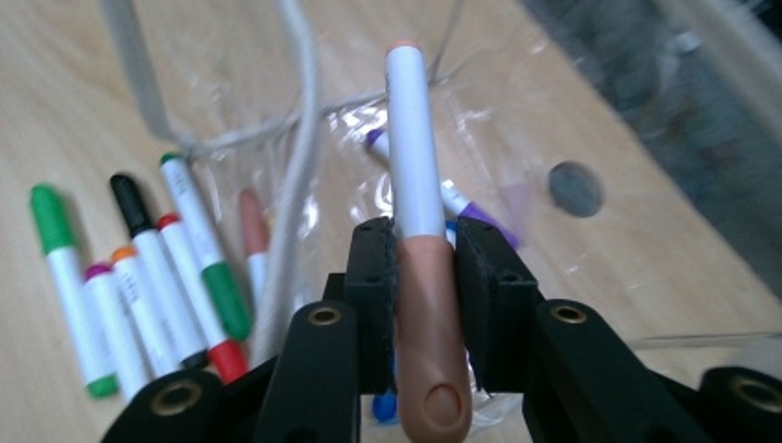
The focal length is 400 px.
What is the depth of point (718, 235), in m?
0.332
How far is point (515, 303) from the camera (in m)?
0.072
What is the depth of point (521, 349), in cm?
7.4
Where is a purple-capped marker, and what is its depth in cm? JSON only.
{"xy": [460, 203], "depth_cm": 28.7}
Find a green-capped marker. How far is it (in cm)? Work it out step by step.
Location: (58, 244)
Opposite edges: (40, 185), (105, 395)
Apparent size = √((105 - 40)² + (395 - 185)²) = 220 px
Physical size ≈ 13.2 cm
Distance from the camera = focal length × physical size / apparent size = 400 × 13.2 / 220 = 24.0 cm
